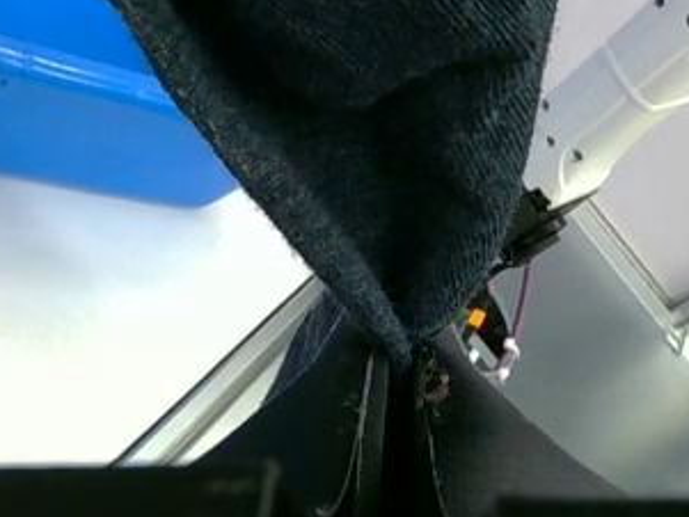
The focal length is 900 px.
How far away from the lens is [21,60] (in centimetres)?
35.9

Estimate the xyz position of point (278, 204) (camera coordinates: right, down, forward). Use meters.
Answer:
(-0.009, -0.007, 0.117)

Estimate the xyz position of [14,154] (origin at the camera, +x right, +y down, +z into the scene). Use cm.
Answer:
(-16.5, -5.3, 45.3)

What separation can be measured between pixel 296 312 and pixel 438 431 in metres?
0.493

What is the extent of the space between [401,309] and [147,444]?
0.361 meters

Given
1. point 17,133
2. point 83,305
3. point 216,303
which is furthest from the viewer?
point 216,303

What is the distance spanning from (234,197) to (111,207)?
0.095 meters

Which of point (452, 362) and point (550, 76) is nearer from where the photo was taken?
point (452, 362)

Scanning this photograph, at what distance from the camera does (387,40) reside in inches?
4.61

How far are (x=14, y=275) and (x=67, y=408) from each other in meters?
0.073

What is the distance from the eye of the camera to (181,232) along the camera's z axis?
545 mm

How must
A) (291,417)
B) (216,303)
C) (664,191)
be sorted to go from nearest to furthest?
(291,417)
(216,303)
(664,191)

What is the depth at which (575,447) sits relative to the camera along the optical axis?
0.705 meters

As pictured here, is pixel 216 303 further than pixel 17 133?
Yes

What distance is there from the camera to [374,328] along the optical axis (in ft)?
0.390

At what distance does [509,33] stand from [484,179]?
2.0 cm

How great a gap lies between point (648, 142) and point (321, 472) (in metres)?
0.846

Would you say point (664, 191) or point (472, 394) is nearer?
point (472, 394)

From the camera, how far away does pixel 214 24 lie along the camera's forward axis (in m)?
0.124

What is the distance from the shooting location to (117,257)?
0.505 metres

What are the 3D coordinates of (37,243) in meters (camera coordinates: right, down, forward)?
(-0.160, -0.008, 0.475)

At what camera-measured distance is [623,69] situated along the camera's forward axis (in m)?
0.481

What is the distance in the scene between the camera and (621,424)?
0.764 m
